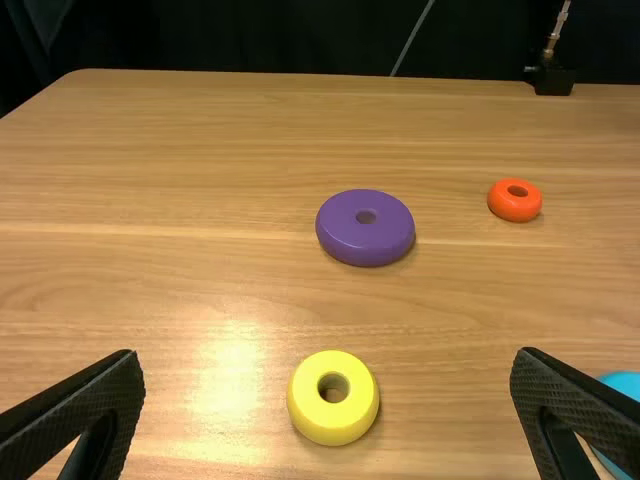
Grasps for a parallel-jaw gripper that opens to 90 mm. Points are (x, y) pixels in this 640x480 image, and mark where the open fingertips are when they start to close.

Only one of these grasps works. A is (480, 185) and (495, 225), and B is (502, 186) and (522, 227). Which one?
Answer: B

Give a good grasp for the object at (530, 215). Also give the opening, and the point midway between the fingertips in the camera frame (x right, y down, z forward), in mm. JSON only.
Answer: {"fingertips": [[475, 193], [550, 218]], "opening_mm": 64, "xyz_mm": [164, -28, 339]}

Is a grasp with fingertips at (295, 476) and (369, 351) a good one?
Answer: Yes

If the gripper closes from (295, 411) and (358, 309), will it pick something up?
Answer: No

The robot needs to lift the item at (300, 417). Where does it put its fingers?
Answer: [[267, 398], [397, 409]]

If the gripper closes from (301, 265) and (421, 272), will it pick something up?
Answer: No

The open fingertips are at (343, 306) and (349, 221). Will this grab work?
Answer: No

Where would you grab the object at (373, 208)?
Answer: [[307, 226], [421, 238]]

